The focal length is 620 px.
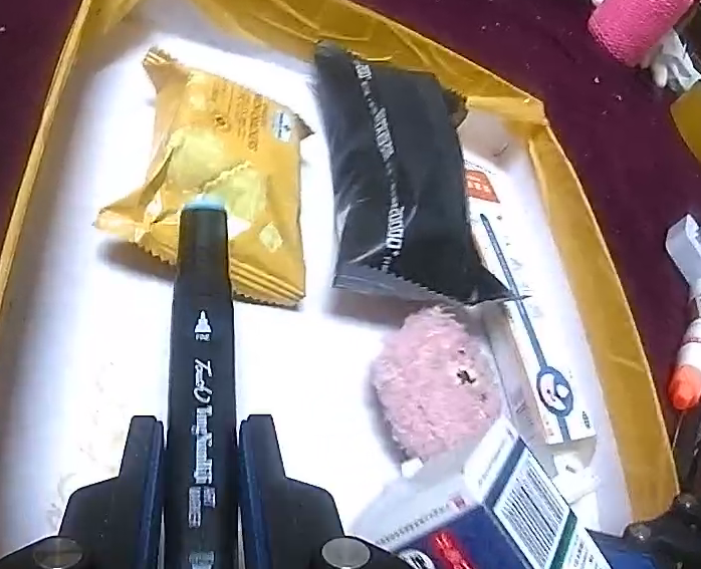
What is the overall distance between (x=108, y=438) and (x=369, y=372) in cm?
8.6

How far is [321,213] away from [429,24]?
23.8 cm

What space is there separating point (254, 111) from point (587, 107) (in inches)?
14.57

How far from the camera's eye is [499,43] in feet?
1.457

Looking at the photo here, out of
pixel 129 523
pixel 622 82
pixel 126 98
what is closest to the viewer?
pixel 129 523

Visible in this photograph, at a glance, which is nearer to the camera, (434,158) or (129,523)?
(129,523)

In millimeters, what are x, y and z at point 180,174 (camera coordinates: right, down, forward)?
(-48, -32, 169)

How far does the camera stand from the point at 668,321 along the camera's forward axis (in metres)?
0.352

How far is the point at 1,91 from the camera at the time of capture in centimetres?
17.6

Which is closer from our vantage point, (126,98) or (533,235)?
(126,98)

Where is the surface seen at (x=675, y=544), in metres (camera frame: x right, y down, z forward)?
(0.096, 0.070, 0.146)

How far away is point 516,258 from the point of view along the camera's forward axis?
252 mm

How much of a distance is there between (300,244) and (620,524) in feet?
0.541

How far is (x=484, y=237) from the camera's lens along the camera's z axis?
0.805 ft

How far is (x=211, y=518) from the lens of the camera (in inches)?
4.03

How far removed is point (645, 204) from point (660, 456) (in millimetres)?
276

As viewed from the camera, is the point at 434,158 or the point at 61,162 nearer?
the point at 61,162

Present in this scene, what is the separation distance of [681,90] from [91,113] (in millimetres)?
737

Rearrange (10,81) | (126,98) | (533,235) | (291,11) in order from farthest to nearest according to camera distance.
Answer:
(533,235) > (291,11) > (126,98) > (10,81)

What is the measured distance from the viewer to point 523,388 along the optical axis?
21.5cm

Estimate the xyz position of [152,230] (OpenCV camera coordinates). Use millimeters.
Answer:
(-54, -15, 163)

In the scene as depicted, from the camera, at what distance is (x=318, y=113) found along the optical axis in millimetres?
250

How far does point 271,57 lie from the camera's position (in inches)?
10.12
